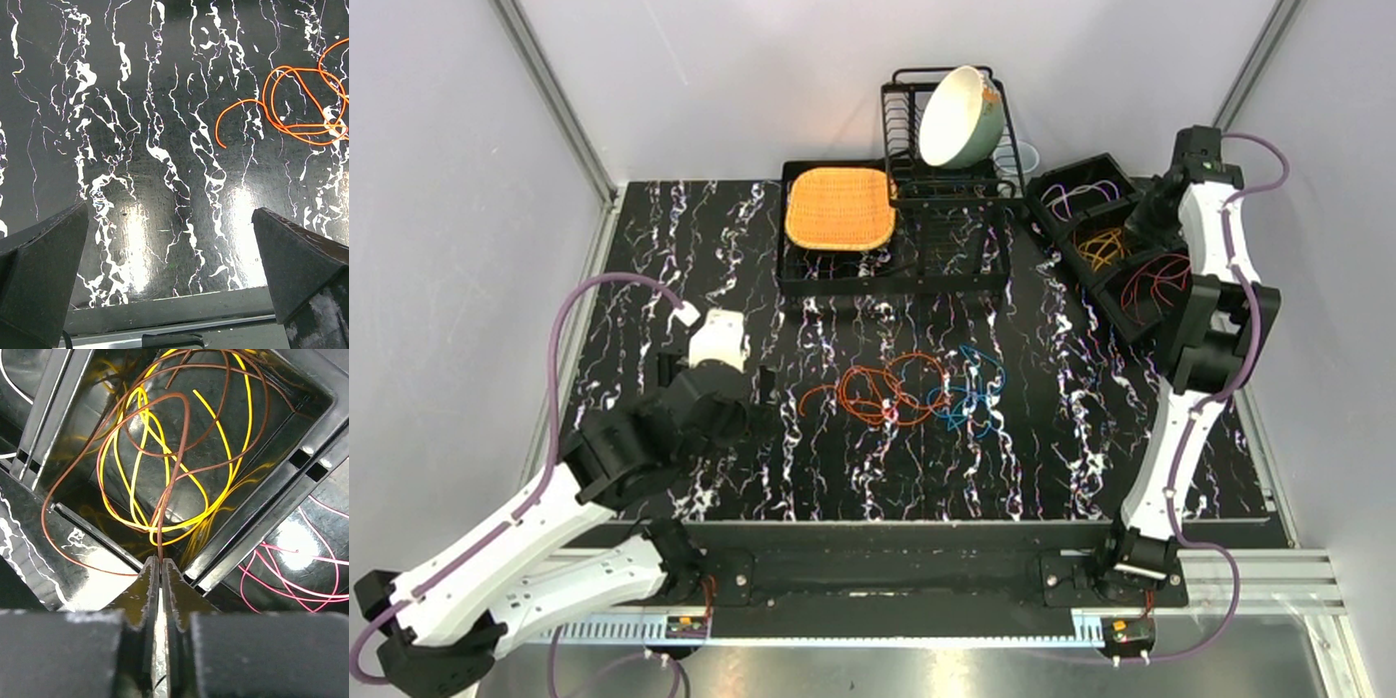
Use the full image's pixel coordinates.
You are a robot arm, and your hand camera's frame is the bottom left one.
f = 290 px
Is the surface at (55, 506) less than 38 cm out from the lens? (Y/N)
Y
How far away from the viewer does the surface at (137, 417) sit? Tell me briefly.
About 21.5 cm.
How far does the surface at (131, 409) lie from the point of view of this shot? Answer in a sentence.
The surface at (131, 409) sits about 21.2 cm away.
What's the depth to the surface at (174, 531)? Tell me briefly.
Somewhere near 23.9 cm.
